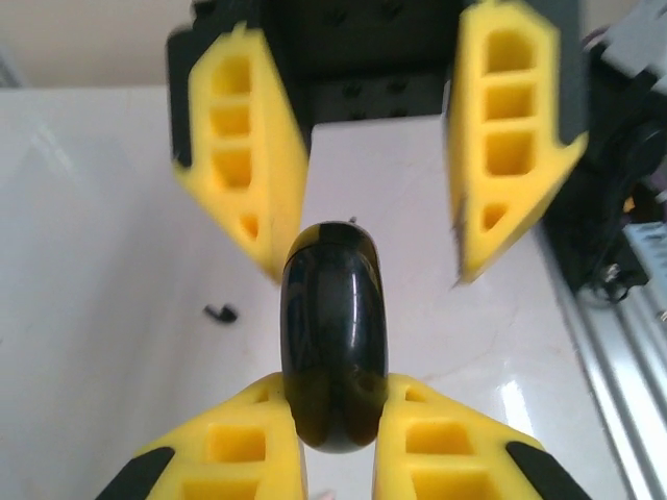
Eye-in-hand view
1. Work out whether pixel (x=415, y=325) or the case @ (x=334, y=313) is the more distant one. Tell me briefly.
It's pixel (x=415, y=325).
2. Guess how far pixel (x=645, y=168) is from the lens. Tell me briefly.
It's roughly 32 centimeters from the lens.
3. distance pixel (x=646, y=367) and the case @ (x=334, y=313)
Tell me briefly.
roughly 35 centimeters
4. If you stretched a string from pixel (x=78, y=307) straight to pixel (x=352, y=315), how long would it be? Tell me briefly.
approx 38 centimeters
5. Tell me the distance from the viewpoint to pixel (x=78, y=307). Tell me briefly.
It's roughly 36 centimeters from the lens.
